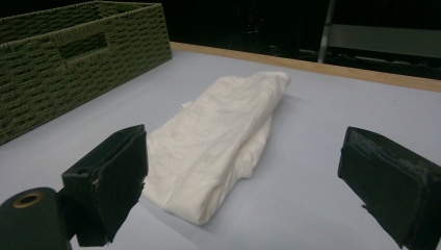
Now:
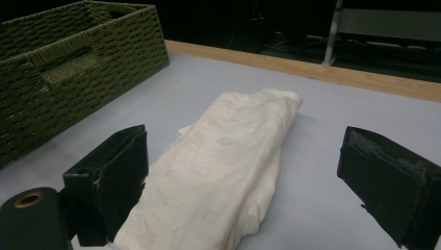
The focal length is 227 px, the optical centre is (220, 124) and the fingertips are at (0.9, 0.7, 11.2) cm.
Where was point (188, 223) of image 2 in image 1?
[192, 167]
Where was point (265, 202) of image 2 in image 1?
[258, 152]
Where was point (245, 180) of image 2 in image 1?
[240, 132]
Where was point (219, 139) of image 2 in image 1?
[218, 109]
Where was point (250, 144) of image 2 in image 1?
[245, 110]
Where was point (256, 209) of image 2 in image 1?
[250, 156]
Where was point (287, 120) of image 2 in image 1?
[277, 93]
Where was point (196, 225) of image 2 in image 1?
[198, 166]
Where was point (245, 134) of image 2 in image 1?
[241, 105]
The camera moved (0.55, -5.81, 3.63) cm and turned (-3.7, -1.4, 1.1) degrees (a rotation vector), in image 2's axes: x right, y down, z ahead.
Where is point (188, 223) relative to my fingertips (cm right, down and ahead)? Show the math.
Same point in image 1: (192, 167)
Lens distortion: small
With the camera's turn undone = (192, 167) rotated by (3.7, 1.4, -1.1) degrees = (199, 152)
Parallax in y = 152 − 223 = -71 px
Pixels from centre = 152 − 124 = 28 px
Depth = (focal length × move down − pixels from centre × move ahead) / parallax = (227 × (-5.81) − 28 × 3.63) / (-71) = (-1318.87 − 101.64) / (-71) = -1420.51 / (-71) = 20.0 cm
Right of the camera = (x − centre x) × depth / focal length = (188 − 220) × 20.0 / 227 = -2.8 cm
Down from the camera = (y − centre y) × depth / focal length = (223 − 124) × 20.0 / 227 = 8.7 cm
Offset = (right, down, depth) − fingertips = (-2.8, 8.7, 20.0) − (0.9, 0.7, 11.2) = (-3.7, 8.0, 8.8) cm
If I closed now, would that point be between the fingertips? no
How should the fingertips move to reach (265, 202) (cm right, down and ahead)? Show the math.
Same point in image 1: (258, 152)
Lens distortion: small
With the camera's turn undone = (258, 152) rotated by (3.7, 1.4, -1.1) degrees = (264, 137)
Parallax in y = 137 − 202 = -65 px
Pixels from centre = 137 − 124 = 13 px
Depth = (focal length × move down − pixels from centre × move ahead) / parallax = (227 × (-5.81) − 13 × 3.63) / (-65) = (-1318.87 − 47.19) / (-65) = -1366.06 / (-65) = 21.0 cm
Right of the camera = (x − centre x) × depth / focal length = (265 − 220) × 21.0 / 227 = 4.2 cm
Down from the camera = (y − centre y) × depth / focal length = (202 − 124) × 21.0 / 227 = 7.2 cm
Offset = (right, down, depth) − fingertips = (4.2, 7.2, 21.0) − (0.9, 0.7, 11.2) = (3.3, 6.5, 9.8) cm
If I closed now, would that point be between the fingertips? no
